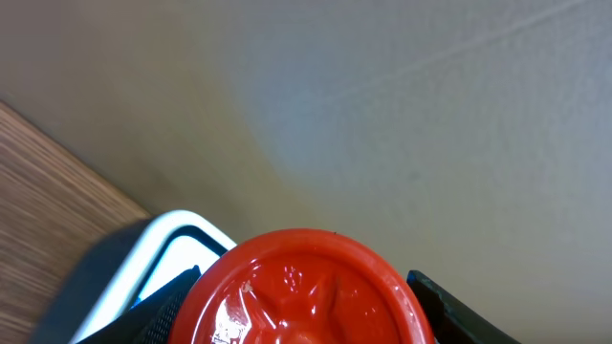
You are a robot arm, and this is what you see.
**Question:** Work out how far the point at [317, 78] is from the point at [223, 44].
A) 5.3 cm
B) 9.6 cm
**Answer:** A

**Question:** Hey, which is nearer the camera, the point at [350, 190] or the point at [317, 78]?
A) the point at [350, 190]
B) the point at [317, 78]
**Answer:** B

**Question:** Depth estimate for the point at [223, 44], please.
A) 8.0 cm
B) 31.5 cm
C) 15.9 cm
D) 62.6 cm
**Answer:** C

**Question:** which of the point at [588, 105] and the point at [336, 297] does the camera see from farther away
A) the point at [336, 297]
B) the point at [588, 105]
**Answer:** B

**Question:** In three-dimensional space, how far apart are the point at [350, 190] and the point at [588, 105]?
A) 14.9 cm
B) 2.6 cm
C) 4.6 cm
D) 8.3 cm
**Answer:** A

